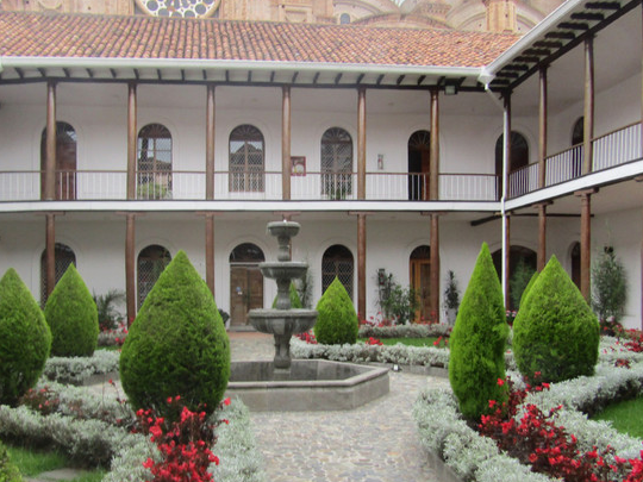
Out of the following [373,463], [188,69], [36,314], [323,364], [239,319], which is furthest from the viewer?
[239,319]

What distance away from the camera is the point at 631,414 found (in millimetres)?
6688

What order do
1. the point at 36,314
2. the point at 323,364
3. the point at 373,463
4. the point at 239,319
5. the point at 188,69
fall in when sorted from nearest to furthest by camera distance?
the point at 373,463
the point at 36,314
the point at 323,364
the point at 188,69
the point at 239,319

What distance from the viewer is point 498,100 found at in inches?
681

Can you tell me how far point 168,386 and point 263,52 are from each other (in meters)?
12.6

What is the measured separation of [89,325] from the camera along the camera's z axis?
9.98 meters

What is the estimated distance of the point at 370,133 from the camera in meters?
19.4

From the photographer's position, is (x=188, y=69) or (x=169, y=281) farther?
(x=188, y=69)

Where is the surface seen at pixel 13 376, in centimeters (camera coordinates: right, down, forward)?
(-337, 148, 666)

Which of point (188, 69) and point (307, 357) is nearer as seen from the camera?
point (307, 357)

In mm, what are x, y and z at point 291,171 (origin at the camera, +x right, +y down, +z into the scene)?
(-803, -1788, 16482)

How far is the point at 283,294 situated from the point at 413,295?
9310mm

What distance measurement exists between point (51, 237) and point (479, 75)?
445 inches

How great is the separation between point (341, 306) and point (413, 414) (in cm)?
571

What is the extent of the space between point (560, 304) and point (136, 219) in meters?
13.4

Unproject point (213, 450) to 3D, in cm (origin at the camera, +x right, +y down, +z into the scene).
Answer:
(-83, 161, 468)

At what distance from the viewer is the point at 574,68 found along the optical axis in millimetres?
15832

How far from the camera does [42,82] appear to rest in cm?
1575

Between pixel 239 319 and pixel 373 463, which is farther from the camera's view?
pixel 239 319

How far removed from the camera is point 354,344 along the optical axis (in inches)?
456

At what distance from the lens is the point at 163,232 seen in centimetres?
1809

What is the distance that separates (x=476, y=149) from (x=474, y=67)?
3970mm

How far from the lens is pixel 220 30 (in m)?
18.9
